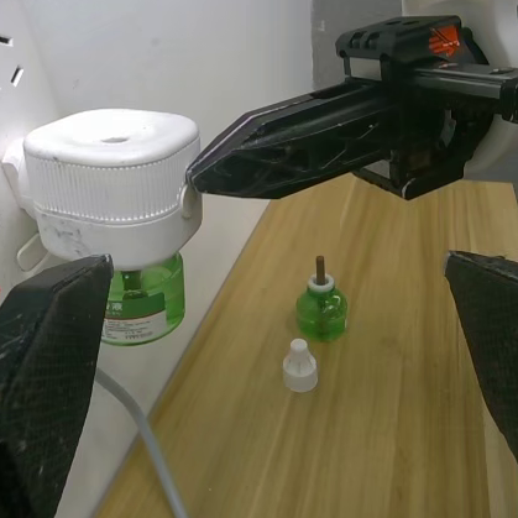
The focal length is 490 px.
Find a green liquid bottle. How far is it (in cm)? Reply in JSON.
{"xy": [142, 304], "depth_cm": 17.3}
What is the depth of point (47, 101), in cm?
19.8
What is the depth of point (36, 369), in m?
0.067
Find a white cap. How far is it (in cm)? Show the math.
Location: (302, 365)
Edge pixels: (282, 367), (316, 363)
Span in the image = √((316 − 282)² + (367 − 363)²) = 34 px
Physical span ≈ 2.6 cm
Depth = focal length × physical span ÷ span in the image = 490 × 2.6 ÷ 34 = 37.5 cm
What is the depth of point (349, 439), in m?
0.341
